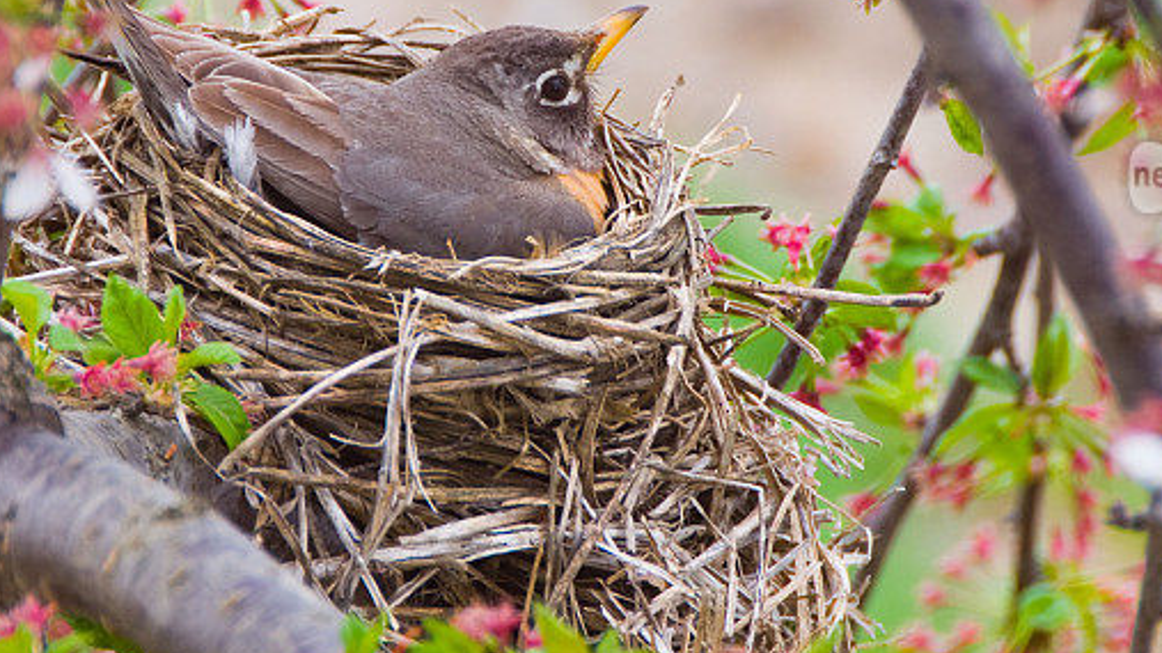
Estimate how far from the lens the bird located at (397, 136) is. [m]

Around 0.90 m.

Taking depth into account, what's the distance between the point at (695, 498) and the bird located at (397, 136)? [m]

Around 0.18 m.

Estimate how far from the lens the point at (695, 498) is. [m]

Around 0.79 m.

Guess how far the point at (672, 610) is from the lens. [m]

Around 0.75 m.

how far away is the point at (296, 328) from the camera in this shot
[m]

Around 0.80 m.

